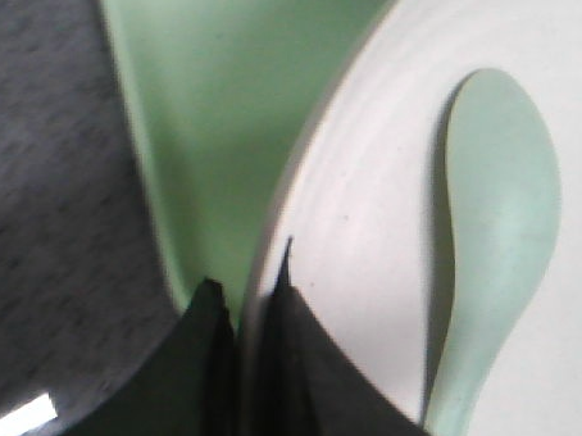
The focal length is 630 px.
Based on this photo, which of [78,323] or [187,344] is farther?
[78,323]

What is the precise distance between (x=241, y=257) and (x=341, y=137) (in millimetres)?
99

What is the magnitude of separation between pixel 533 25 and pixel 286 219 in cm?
9.7

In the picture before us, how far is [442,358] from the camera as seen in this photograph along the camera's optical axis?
0.180 meters

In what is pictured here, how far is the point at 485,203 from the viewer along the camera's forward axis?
17.5cm

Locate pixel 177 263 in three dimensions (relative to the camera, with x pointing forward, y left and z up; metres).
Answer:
(0.208, 0.038, -0.015)

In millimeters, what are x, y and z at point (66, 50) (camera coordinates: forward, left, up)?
(203, 75, 56)

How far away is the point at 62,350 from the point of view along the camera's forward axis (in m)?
0.196

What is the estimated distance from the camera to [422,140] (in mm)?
159

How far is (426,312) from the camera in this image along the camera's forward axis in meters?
0.172

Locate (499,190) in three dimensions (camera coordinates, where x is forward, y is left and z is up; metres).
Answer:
(0.177, -0.057, 0.008)

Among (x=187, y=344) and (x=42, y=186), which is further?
(x=42, y=186)

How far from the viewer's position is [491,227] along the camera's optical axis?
178mm

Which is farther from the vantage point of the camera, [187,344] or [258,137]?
[258,137]

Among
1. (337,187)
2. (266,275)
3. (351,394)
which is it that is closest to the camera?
(351,394)

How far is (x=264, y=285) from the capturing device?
0.115m

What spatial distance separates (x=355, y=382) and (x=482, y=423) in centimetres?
12.2

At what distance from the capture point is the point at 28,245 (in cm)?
19.3

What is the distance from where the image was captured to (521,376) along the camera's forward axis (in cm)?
20.0

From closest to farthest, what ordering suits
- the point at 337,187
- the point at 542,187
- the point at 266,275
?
1. the point at 266,275
2. the point at 337,187
3. the point at 542,187

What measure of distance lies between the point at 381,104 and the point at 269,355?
2.69 inches

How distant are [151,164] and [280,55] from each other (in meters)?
0.073

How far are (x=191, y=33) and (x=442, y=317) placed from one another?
0.131 meters
